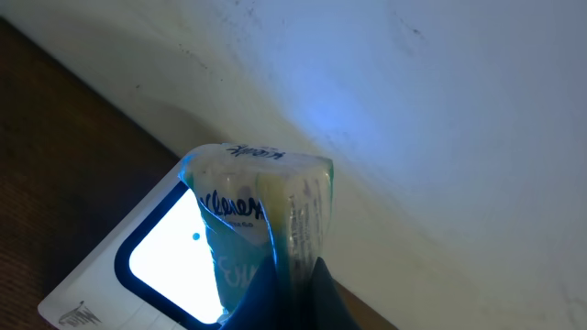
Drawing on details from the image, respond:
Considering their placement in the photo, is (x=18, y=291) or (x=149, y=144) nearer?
(x=18, y=291)

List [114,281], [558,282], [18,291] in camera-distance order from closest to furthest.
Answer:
[114,281] → [18,291] → [558,282]

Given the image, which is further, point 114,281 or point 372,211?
point 372,211

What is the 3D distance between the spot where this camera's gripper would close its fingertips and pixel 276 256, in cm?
2.2

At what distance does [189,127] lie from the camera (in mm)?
241

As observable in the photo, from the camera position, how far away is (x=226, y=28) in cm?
17.7

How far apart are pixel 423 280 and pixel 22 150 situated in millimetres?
340

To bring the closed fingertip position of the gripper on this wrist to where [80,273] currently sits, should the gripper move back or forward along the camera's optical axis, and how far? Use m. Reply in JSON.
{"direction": "forward", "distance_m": 0.050}

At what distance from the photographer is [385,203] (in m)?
0.232

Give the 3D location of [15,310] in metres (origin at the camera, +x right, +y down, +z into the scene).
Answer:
(-0.154, 0.082, 0.166)

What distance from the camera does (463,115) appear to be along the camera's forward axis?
6.62 inches

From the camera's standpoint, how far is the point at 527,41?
0.447 feet

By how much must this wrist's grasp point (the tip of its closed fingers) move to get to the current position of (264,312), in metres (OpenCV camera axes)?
(-0.005, -0.004, -0.034)

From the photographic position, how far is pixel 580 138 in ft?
0.516

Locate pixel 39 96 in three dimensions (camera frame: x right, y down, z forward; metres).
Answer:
(-0.181, -0.049, 0.213)

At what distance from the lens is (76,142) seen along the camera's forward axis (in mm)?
217

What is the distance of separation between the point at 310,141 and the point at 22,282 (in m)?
0.195

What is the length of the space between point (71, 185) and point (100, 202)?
2.1 centimetres

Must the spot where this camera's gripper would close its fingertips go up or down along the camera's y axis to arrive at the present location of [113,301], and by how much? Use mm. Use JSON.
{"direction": "down", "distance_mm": 34}

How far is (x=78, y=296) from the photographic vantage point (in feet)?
0.485

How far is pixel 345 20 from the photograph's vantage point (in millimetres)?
154

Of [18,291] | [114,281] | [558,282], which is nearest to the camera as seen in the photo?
[114,281]

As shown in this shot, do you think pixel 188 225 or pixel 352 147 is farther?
pixel 352 147

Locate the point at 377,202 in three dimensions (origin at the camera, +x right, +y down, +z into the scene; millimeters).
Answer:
(68, 30, 234)

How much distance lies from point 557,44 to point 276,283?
0.530 ft

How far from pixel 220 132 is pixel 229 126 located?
0.036 feet

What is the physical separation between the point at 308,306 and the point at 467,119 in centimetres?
15.4
